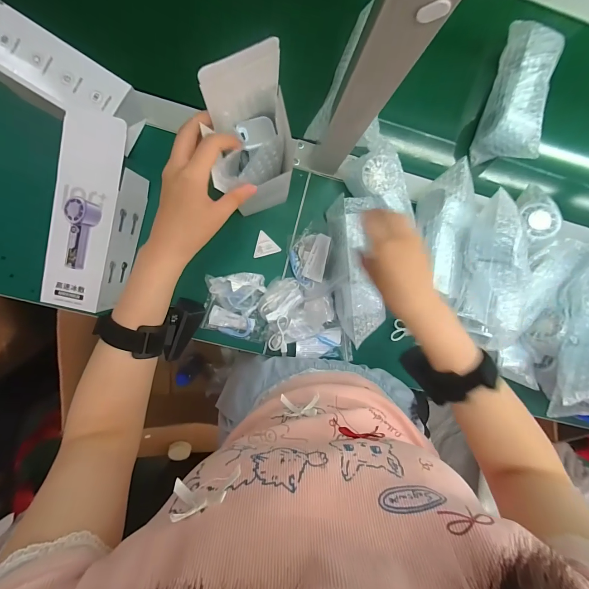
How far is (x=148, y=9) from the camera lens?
76.9 centimetres

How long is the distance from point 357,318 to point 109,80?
17.21 inches

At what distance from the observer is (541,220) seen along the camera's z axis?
1.484 ft

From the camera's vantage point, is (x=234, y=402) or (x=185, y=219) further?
(x=234, y=402)

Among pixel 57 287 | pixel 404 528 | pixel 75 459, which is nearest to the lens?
pixel 404 528

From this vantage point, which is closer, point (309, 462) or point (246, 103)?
point (309, 462)

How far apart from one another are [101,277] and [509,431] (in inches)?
19.54

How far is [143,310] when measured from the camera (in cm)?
29.2

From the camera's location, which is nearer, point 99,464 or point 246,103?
point 99,464

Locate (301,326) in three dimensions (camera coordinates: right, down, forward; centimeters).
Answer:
(1.1, 4.9, 48.0)

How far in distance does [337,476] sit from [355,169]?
0.383 m

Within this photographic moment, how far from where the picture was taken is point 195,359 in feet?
3.802

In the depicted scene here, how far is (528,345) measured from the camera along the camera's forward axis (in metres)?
0.476

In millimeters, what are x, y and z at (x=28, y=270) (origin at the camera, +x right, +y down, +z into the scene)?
(-417, -37, 488)

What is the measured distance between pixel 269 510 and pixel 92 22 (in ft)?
3.456

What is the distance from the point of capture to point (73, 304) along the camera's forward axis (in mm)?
407

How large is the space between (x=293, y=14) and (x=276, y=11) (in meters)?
0.047

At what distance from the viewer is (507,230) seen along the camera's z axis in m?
0.396

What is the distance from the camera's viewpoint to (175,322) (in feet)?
1.111

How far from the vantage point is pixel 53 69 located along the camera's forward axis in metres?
0.380

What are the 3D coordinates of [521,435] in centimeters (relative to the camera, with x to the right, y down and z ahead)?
(21.7, 13.5, 29.8)

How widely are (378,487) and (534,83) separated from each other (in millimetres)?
564

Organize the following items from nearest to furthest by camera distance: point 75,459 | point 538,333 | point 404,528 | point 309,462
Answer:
point 404,528, point 309,462, point 75,459, point 538,333
